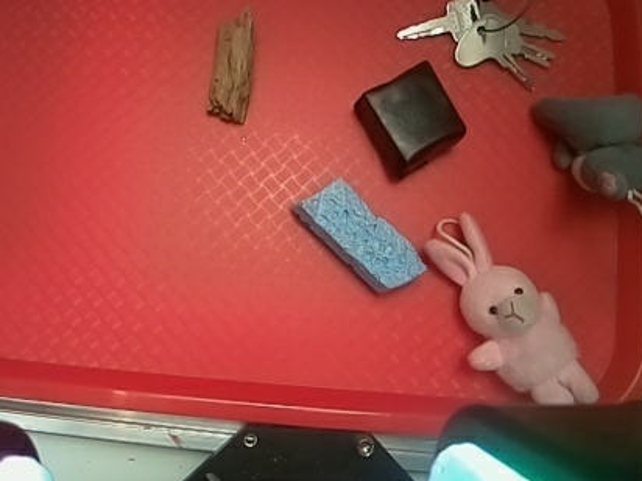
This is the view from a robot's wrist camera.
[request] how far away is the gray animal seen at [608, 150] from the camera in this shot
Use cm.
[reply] roughly 27.9 centimetres
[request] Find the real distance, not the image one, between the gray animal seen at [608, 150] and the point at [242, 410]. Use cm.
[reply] roughly 22.8 centimetres
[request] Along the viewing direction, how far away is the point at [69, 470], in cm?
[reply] roughly 25.2 centimetres
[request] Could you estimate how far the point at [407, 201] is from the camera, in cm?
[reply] roughly 30.3 centimetres
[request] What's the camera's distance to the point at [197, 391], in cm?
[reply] roughly 26.0 centimetres
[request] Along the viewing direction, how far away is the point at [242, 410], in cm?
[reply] roughly 26.0 centimetres
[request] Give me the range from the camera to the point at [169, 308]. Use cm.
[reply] roughly 27.3 centimetres
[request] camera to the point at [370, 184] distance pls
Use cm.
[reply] roughly 30.2 centimetres
